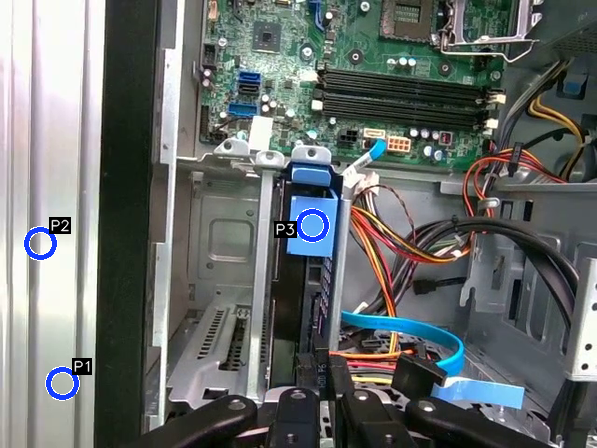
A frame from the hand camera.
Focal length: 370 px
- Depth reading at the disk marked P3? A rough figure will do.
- 17 centimeters.
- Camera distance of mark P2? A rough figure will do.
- 31 centimeters.
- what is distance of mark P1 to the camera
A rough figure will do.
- 33 centimeters.
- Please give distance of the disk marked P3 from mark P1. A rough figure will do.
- 31 centimeters.
